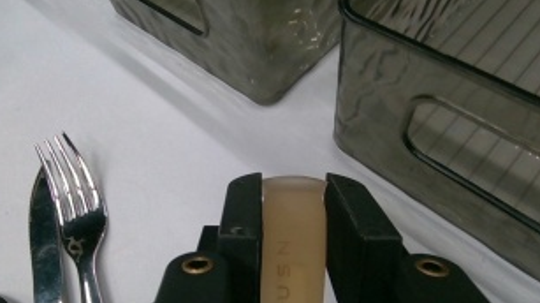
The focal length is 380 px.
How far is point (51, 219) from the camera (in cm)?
18.8
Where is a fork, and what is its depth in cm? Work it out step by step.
Position in the image: (74, 192)
Edges: (60, 237), (105, 224)
Size in pixels = sqrt((105 - 60)^2 + (237 - 224)^2) = 47 px
Actual size ≈ 2.3 cm
Distance = focal length * actual size / size in pixels = 380 * 2.3 / 47 = 18.6 cm
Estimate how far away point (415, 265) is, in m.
0.068
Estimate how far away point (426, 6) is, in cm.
17.7
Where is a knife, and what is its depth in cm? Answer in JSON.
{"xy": [44, 233], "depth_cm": 18.4}
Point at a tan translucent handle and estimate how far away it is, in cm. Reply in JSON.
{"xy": [292, 277], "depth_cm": 8.3}
